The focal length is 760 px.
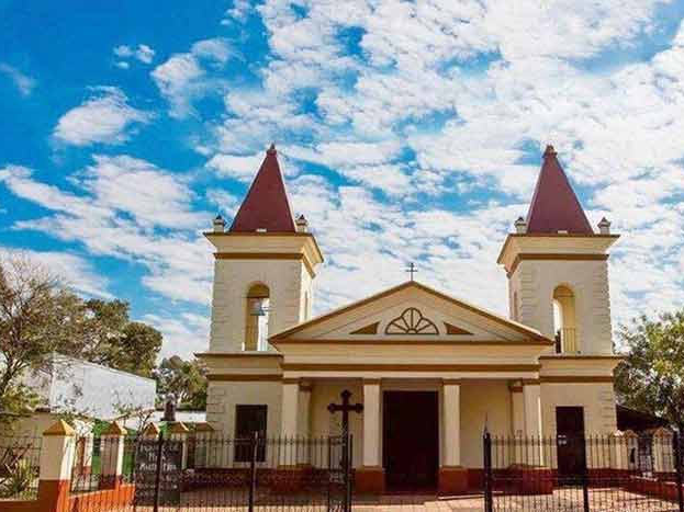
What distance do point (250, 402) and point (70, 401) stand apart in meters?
11.8

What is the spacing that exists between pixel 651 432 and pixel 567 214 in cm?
749

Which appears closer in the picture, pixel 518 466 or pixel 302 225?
pixel 518 466

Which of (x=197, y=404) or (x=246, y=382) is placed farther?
(x=197, y=404)

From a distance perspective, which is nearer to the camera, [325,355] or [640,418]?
[325,355]

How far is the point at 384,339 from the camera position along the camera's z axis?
21.7 metres

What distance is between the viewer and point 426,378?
21.8m

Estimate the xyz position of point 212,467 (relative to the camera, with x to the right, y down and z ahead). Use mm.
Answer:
(-3942, 6450, 23186)

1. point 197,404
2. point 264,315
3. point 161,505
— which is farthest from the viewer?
point 197,404

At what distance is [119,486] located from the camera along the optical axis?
1697 cm

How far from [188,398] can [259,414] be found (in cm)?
4212

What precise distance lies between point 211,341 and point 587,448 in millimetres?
12317

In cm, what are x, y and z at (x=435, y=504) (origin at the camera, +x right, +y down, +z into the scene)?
(228, 608, 1857)

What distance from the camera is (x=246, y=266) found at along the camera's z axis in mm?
25230

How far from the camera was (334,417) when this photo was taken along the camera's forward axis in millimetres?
23376

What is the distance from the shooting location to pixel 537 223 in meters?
25.7

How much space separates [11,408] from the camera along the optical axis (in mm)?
18873

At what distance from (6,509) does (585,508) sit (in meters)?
10.9

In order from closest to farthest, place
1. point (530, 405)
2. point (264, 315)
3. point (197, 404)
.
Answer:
point (530, 405) < point (264, 315) < point (197, 404)

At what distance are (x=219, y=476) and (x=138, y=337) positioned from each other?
3915 centimetres

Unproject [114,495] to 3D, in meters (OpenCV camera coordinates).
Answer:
(-4.97, 5.24, 16.67)

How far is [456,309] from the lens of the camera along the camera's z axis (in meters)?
22.1

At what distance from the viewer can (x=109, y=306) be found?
5966 cm
